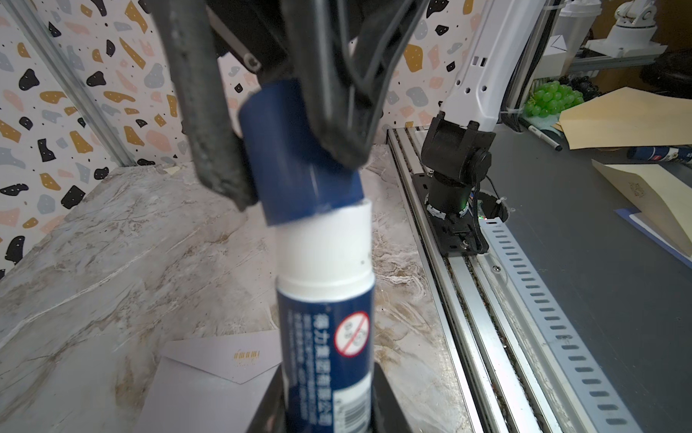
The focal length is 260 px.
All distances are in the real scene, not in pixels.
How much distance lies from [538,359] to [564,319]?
0.07 metres

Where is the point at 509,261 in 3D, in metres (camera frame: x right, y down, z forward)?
(0.236, 0.062, 0.384)

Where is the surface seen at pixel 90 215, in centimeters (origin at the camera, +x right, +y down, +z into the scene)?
(-54.0, -0.2, 51.2)

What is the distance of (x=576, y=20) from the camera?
2.226 ft

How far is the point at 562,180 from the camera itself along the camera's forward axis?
20.08 inches

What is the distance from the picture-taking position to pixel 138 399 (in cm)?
26.7

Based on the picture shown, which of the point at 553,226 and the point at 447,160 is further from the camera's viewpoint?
the point at 553,226

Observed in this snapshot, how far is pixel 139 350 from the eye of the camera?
30.7cm

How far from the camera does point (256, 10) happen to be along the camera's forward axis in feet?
0.27

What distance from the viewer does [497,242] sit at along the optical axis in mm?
410

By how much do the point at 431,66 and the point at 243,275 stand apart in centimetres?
59.0

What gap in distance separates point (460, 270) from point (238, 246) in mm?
354

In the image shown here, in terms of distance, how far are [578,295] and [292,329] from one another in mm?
430

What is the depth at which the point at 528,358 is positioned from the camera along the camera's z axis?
0.29 meters

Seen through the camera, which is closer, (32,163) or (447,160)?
(447,160)

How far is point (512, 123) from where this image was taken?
2.183 ft

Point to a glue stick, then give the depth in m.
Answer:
(324, 342), 0.054 m

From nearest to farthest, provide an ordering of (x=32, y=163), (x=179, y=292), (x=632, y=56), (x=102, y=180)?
1. (x=179, y=292)
2. (x=32, y=163)
3. (x=102, y=180)
4. (x=632, y=56)
